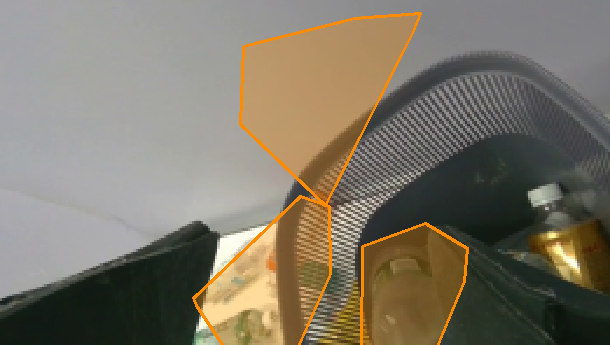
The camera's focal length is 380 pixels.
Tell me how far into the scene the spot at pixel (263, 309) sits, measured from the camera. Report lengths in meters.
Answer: The spot at pixel (263, 309) appears at a camera distance of 0.755m.
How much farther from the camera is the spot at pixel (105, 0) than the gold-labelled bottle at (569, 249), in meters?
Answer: Relative to the gold-labelled bottle at (569, 249), the spot at pixel (105, 0) is further back by 0.107m.
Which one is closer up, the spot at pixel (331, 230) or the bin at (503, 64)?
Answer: Between the spot at pixel (331, 230) and the bin at (503, 64), the one more in the foreground is the bin at (503, 64).
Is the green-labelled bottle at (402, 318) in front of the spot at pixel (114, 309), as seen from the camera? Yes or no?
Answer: no
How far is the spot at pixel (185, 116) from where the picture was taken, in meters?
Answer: The spot at pixel (185, 116) is at a depth of 0.611m.
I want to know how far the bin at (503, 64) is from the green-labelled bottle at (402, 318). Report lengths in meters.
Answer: The distance separating the bin at (503, 64) and the green-labelled bottle at (402, 318) is roughly 0.204m.
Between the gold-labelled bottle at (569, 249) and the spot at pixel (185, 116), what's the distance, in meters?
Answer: Straight-line distance, the gold-labelled bottle at (569, 249) to the spot at pixel (185, 116): 0.535m.
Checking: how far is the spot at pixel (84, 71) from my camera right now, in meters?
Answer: The depth of the spot at pixel (84, 71) is 0.550m.
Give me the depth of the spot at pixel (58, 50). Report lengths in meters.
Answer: Looking through the camera, the spot at pixel (58, 50) is about 0.520m away.
